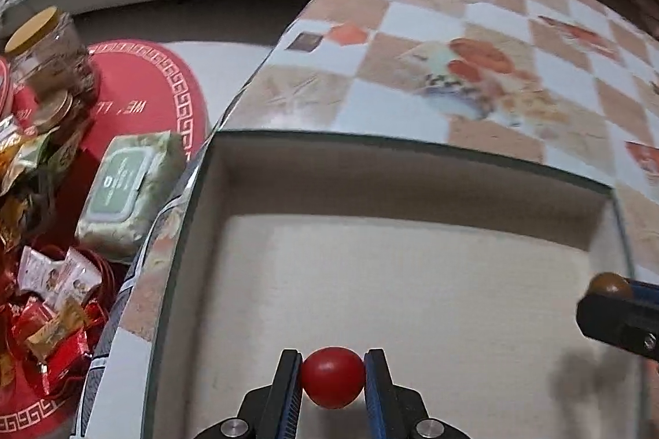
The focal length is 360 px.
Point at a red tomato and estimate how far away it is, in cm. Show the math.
Position in the image: (332, 378)
Edge pixels: (333, 346), (333, 409)
Span in the image = 409 − 346 = 63 px
Real span ≈ 2.1 cm
Distance = focal length × real span ÷ span in the image = 360 × 2.1 ÷ 63 = 12.0 cm
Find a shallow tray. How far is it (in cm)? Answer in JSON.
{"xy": [411, 150], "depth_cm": 15.1}
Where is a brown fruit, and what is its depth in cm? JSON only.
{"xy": [610, 284], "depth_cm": 10.9}
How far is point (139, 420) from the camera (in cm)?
13.7
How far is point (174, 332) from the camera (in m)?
0.125
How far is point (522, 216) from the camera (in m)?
0.173
